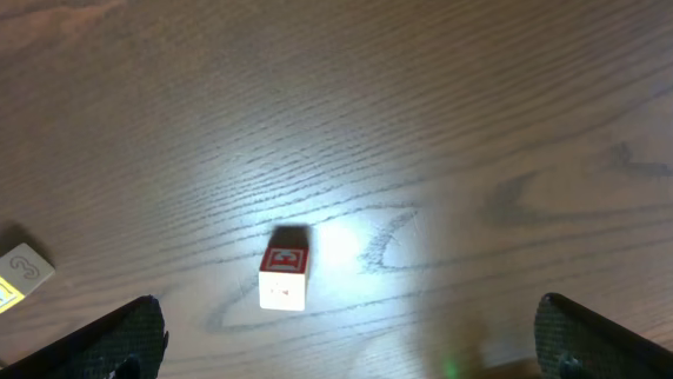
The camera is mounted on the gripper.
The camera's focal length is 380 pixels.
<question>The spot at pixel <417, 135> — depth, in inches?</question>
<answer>9.2 inches.</answer>
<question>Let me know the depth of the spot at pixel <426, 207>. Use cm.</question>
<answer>25.4 centimetres.</answer>
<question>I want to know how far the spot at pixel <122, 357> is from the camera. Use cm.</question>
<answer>8.1 centimetres.</answer>
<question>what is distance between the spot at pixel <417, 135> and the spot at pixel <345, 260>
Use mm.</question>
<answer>103 millimetres.</answer>
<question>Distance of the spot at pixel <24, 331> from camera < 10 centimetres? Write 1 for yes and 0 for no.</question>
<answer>0</answer>
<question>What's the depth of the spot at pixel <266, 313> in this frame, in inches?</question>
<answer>11.8 inches.</answer>
